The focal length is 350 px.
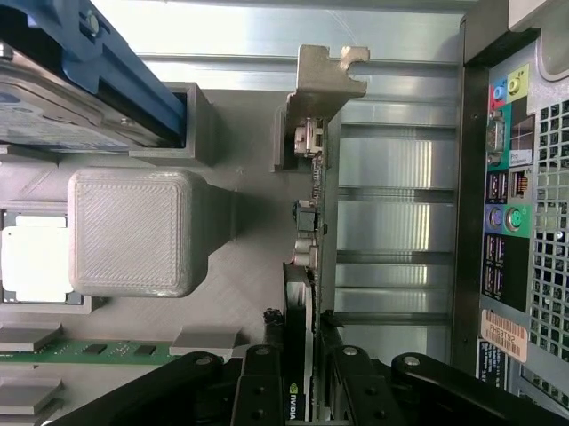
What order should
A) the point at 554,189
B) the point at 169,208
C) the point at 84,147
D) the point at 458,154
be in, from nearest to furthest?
the point at 169,208 → the point at 554,189 → the point at 84,147 → the point at 458,154

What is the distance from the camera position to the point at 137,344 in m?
0.21

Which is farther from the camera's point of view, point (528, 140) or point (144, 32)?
point (144, 32)

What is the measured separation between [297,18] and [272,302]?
0.18 meters

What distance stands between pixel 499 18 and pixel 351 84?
0.14 metres

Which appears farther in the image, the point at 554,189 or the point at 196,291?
the point at 196,291

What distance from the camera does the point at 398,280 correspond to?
0.22m

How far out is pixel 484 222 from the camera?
204mm

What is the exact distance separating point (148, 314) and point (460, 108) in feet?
0.74

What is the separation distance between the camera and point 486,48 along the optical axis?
0.18 m

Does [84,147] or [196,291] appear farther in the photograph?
[196,291]

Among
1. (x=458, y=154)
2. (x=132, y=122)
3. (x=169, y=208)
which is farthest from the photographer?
(x=458, y=154)

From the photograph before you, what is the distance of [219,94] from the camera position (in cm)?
21.2

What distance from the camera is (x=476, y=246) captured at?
8.11 inches

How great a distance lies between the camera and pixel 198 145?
0.18m

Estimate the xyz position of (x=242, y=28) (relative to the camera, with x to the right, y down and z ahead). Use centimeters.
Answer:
(-2.6, -11.8, 21.7)

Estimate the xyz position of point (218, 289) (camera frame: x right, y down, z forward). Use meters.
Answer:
(-0.041, 0.045, 0.217)

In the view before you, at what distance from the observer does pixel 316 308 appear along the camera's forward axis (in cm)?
13.6

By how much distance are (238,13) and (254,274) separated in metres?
0.16

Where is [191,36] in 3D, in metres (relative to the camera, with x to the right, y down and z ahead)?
(-0.058, -0.113, 0.217)

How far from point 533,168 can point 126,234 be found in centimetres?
18.1

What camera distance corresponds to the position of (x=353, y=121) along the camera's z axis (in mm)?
219

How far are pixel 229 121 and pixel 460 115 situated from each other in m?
0.14
